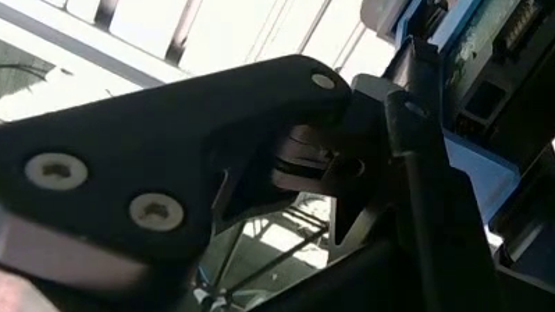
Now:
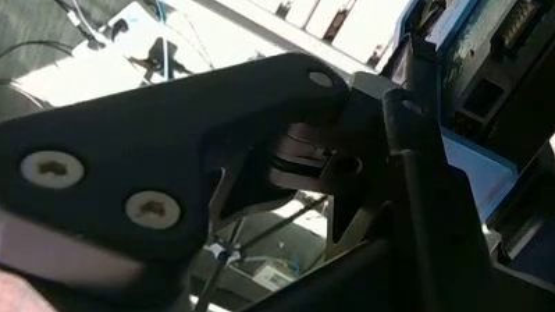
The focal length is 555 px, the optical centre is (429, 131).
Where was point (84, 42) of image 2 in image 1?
[56, 67]
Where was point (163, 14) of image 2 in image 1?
hidden
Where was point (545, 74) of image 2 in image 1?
moved
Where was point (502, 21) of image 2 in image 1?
moved
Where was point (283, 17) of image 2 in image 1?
hidden
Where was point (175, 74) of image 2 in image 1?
hidden
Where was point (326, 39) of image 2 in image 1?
hidden
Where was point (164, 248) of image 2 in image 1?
on the gripper
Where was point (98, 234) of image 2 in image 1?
on the gripper
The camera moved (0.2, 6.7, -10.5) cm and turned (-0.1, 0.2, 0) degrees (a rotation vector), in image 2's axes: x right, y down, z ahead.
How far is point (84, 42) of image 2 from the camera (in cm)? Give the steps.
In image 1: (56, 67)
Lens distortion: too large to triangulate
Estimated depth ≈ 132.7 cm
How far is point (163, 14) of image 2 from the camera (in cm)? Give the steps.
In image 1: hidden, so can't triangulate
Estimated depth ≈ 129.5 cm
